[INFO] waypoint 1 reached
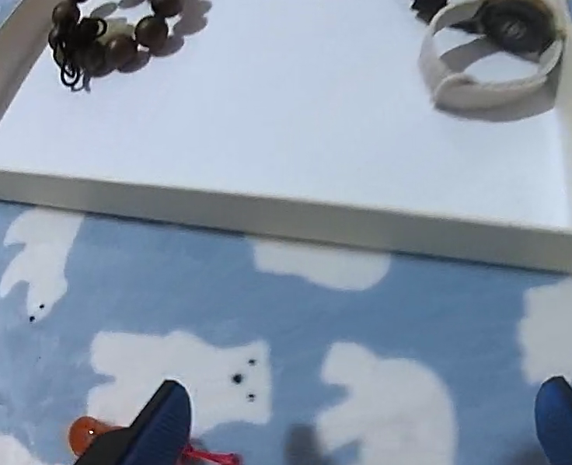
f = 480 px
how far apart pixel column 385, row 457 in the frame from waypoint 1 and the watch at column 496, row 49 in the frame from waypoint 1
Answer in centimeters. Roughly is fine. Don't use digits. twenty-two centimetres
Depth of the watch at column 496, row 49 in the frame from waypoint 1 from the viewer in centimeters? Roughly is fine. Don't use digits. twenty-three centimetres
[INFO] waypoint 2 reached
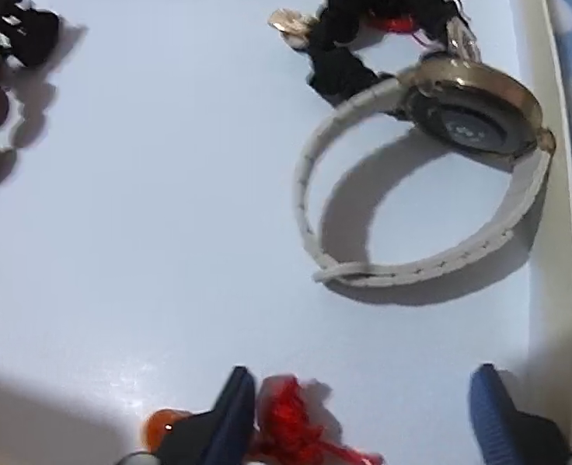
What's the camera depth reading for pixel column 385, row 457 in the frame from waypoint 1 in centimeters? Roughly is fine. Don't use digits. fifteen centimetres
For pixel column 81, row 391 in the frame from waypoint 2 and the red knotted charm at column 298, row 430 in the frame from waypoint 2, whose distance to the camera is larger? pixel column 81, row 391 in the frame from waypoint 2
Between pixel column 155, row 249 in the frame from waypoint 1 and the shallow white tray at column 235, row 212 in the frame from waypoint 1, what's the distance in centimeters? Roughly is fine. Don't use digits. five centimetres
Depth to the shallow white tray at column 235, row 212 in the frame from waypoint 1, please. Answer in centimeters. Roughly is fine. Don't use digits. eighteen centimetres
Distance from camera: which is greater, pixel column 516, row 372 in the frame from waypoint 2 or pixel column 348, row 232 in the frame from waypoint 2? pixel column 348, row 232 in the frame from waypoint 2
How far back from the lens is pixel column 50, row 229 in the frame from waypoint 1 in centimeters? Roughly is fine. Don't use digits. twenty-two centimetres
